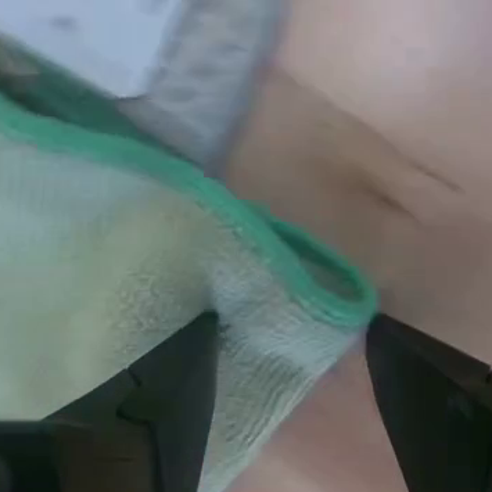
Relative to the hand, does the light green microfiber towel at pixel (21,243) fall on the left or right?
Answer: left
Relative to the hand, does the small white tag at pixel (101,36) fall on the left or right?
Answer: left
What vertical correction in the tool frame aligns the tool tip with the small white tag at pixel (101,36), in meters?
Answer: up: 0.066 m
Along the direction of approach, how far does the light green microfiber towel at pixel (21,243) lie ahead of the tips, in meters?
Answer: ~0.020 m
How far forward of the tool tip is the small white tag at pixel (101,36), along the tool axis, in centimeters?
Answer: ~1.9 cm
